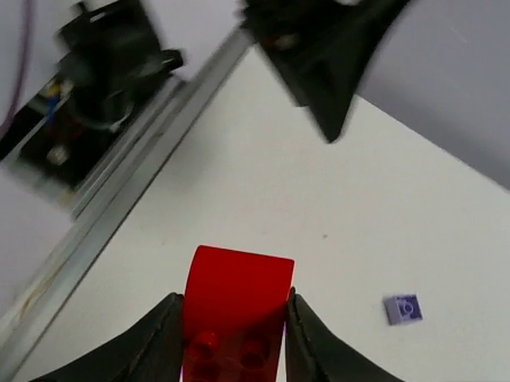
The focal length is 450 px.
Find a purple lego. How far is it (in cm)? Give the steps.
Position in the image: (403, 308)
Edge pixels: (386, 312), (419, 305)
Size in the image = sqrt((419 - 386)^2 + (312 - 305)^2) = 34 px
Actual size: about 4.0 cm
Depth = focal length * actual size / size in the image = 450 * 4.0 / 34 = 52.9 cm
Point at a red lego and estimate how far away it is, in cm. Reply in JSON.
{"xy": [237, 291], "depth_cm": 13.4}
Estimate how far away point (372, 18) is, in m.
0.259
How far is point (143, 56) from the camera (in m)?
0.410
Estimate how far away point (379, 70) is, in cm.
66.2
